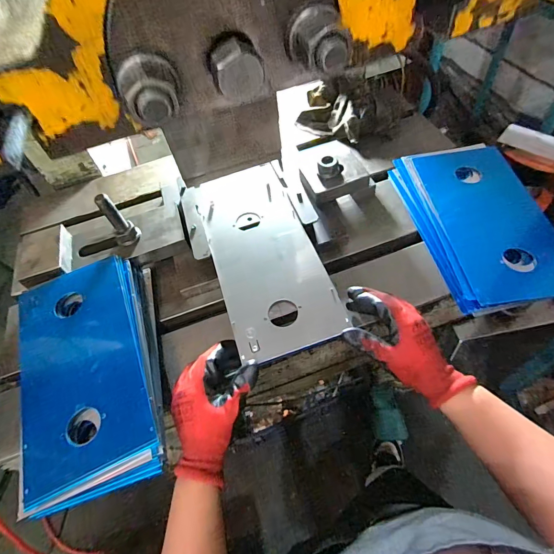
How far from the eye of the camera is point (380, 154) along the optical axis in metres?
0.699

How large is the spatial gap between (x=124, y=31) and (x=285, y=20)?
3.81 inches

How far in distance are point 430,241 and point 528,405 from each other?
2.980 ft

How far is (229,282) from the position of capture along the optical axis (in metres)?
0.500

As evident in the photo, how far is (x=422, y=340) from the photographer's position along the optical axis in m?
0.445

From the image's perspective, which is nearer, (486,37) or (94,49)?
(94,49)

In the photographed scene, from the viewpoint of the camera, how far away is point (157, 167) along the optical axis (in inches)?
29.43

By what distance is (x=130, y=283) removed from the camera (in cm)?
52.6

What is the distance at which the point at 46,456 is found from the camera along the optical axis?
0.403 meters

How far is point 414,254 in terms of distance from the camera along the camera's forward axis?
56.6 centimetres

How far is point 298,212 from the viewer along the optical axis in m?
0.559

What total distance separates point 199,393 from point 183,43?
35.6cm

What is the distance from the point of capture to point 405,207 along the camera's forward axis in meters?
0.603

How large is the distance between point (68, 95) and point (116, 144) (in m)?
1.343

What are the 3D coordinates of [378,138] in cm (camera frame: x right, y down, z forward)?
(20.3, -28.2, 70.5)

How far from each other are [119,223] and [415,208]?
0.476m

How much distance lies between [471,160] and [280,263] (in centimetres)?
38.6

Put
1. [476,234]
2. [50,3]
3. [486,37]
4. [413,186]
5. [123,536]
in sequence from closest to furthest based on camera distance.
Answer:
[50,3] < [476,234] < [413,186] < [123,536] < [486,37]

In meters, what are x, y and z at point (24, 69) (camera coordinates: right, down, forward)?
(-0.143, -0.118, 0.188)

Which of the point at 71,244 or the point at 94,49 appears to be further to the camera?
the point at 71,244

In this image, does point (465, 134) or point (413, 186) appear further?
point (465, 134)

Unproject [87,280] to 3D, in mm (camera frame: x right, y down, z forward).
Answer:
(-276, 2, 513)

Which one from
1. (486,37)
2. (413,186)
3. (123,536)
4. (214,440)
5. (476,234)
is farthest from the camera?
(486,37)
